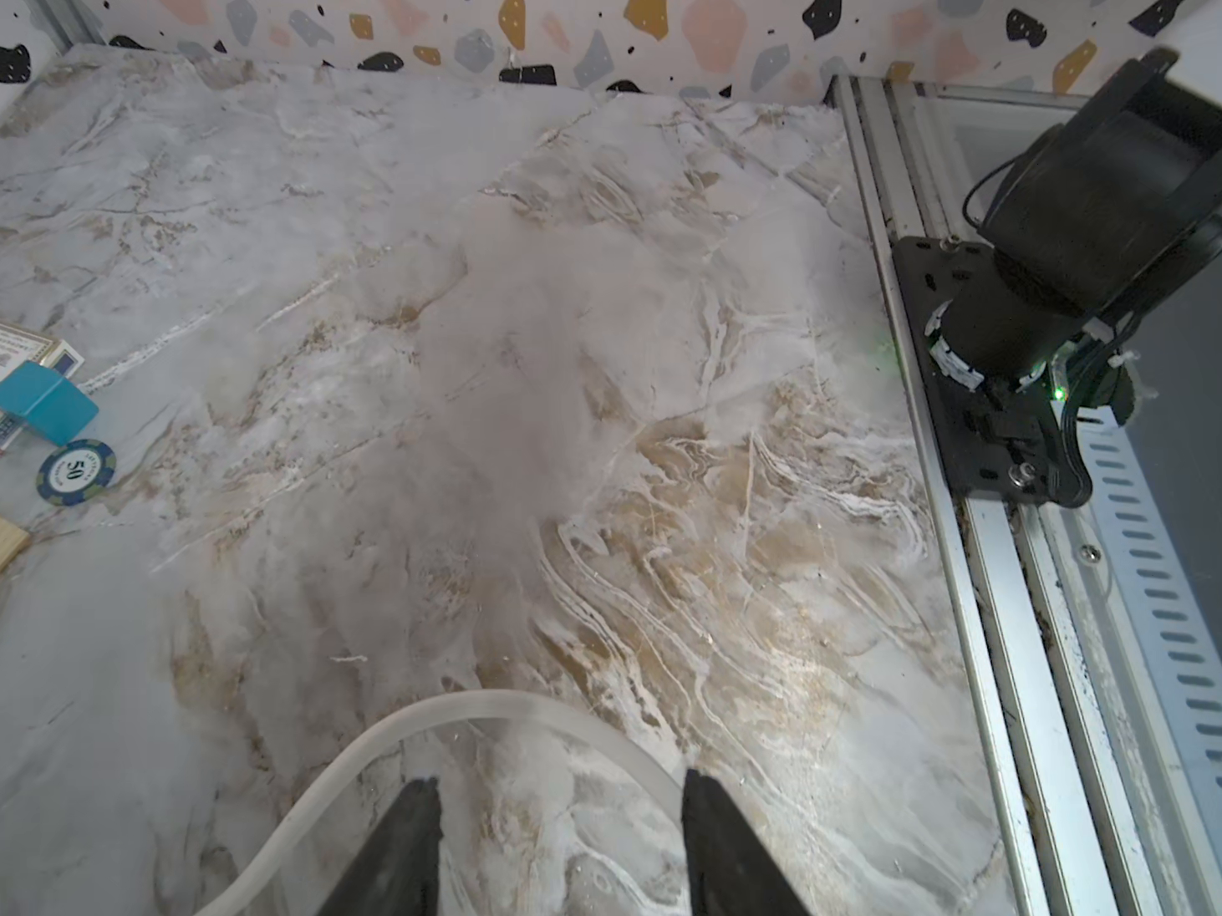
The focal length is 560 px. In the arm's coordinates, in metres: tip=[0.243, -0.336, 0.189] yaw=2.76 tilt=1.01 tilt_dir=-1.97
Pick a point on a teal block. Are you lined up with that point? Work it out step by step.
Teal block: at (32, 393)
Spot straight below the gripper: (557, 833)
Offset right in the image ≈ -0.288 m
Offset up in the image ≈ 0.196 m
Image right, in the arm's axes = (cos(yaw), sin(yaw)) = (cos(2.76), sin(2.76)) = (-0.928, 0.372)
Image up, in the arm's axes = (-sin(yaw), cos(yaw)) = (-0.372, -0.928)
Move = offset right × image right + offset up × image up = -0.288 × (-0.928, 0.372) + 0.196 × (-0.372, -0.928) = (0.194, -0.289) m
Goal = tip + move = (0.243, -0.336) + (0.194, -0.289) = (0.437, -0.625) m
Length of the move = √(0.194² + (-0.289)²) = 0.348 m
Lined up (within 0.02 m)? 0.348 ≥ 0.02, so no
